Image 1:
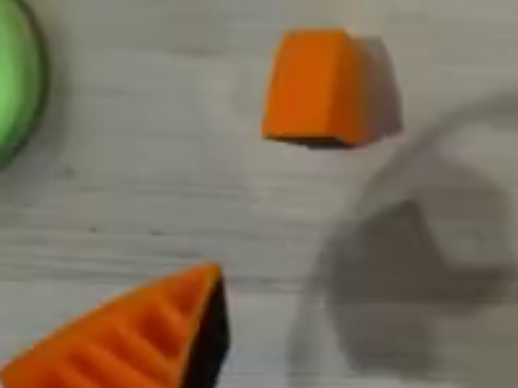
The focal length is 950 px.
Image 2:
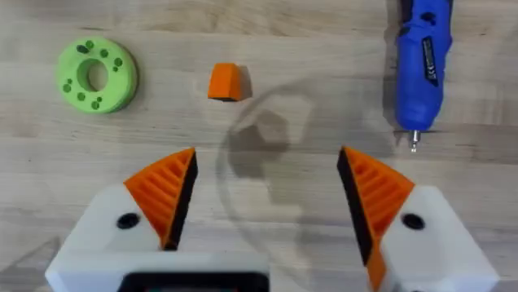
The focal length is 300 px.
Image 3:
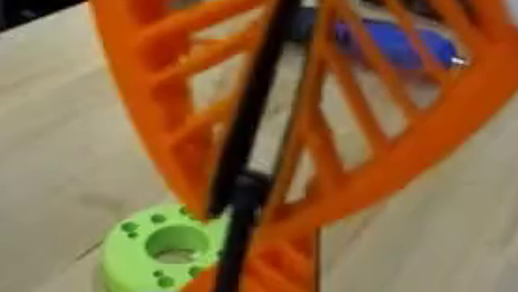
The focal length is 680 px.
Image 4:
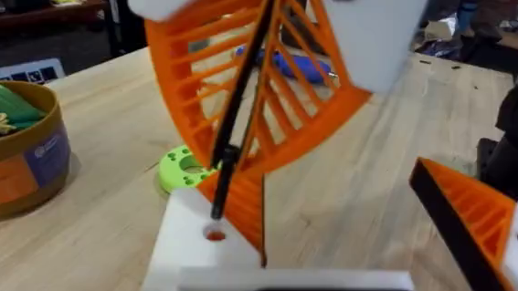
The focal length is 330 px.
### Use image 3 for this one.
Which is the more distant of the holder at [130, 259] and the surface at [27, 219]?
The surface at [27, 219].

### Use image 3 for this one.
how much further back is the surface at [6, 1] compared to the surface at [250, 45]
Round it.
277 cm.

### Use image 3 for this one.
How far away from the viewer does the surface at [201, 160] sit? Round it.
15 cm.

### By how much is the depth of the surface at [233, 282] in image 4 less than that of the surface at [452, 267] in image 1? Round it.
27 cm.

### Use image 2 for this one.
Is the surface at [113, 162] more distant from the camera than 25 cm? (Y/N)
Y.

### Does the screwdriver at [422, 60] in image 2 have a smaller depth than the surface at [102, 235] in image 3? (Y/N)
Y.

